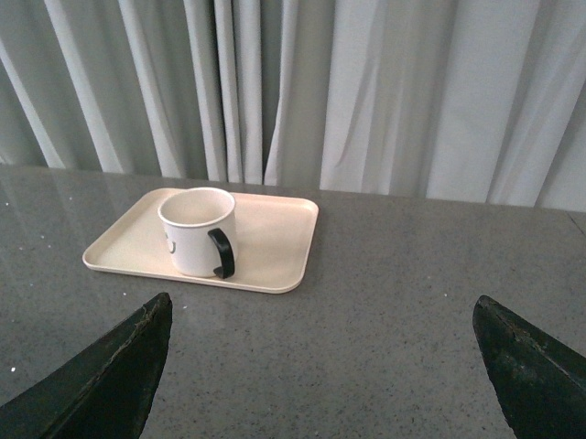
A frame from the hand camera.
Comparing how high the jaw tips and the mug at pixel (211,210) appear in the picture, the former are lower.
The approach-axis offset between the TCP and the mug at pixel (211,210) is 37 centimetres.
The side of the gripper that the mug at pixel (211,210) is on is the left.
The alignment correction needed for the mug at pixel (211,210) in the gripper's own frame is 12 centimetres left and 17 centimetres down.
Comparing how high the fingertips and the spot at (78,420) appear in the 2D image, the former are higher.
